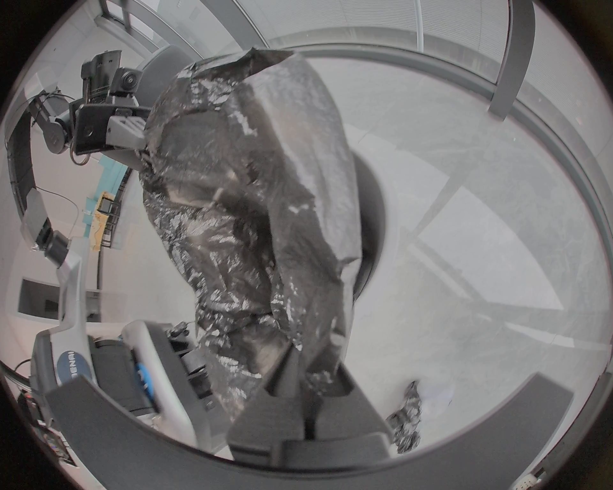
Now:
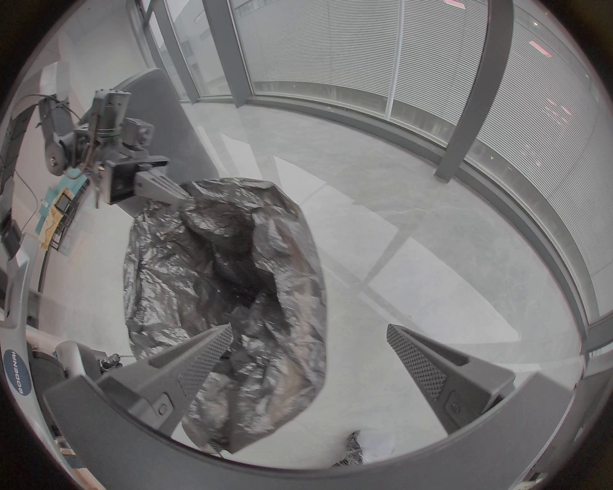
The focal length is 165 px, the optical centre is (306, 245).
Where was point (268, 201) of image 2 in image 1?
moved
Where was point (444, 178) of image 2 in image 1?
[499, 115]
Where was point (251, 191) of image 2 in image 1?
moved
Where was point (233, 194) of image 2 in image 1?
moved
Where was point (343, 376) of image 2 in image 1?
[406, 322]
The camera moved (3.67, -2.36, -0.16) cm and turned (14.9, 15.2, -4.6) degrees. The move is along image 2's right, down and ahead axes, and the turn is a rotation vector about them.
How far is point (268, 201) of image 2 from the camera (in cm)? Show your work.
In image 1: it moved, so can't triangulate
Depth by eye ≈ 14.9 cm
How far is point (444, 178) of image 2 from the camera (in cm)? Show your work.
In image 1: (499, 115)
Lens distortion: too large to triangulate
Depth by eye ≈ 47.5 cm
